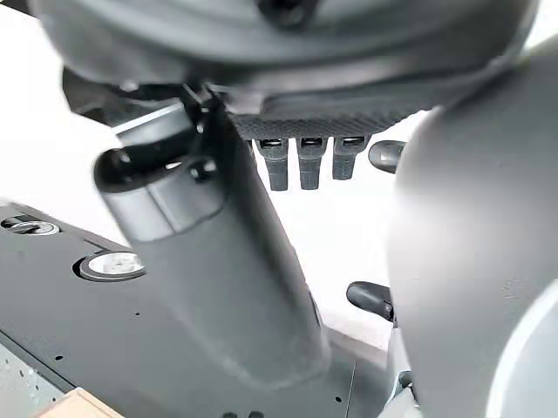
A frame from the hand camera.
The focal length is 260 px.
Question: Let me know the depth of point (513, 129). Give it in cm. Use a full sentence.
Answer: The camera sees point (513, 129) at a depth of 7.1 cm.

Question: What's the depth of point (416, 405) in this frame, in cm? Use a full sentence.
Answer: The scene depth at point (416, 405) is 6.8 cm.

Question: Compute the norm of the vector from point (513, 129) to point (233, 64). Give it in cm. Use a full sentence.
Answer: Between point (513, 129) and point (233, 64), the distance is 7.7 cm.

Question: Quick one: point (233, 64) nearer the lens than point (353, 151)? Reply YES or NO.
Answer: YES

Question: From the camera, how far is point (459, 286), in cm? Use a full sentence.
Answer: The z-distance from the camera to point (459, 286) is 7.9 cm.

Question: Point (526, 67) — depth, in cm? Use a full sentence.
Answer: Relative to the camera, point (526, 67) sits at a depth of 7.0 cm.

